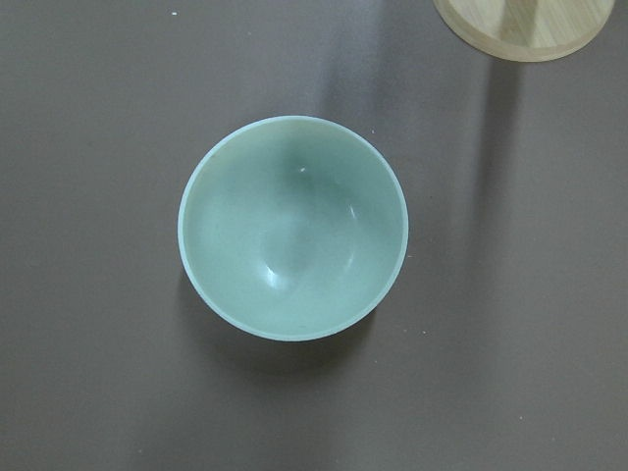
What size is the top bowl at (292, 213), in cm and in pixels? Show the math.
True span ≈ 13.5 cm
Edges: (178, 228), (407, 228)
Span in the image = 407 - 178 = 229 px
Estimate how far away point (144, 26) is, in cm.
35.3
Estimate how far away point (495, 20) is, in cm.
34.6
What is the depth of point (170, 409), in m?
0.297
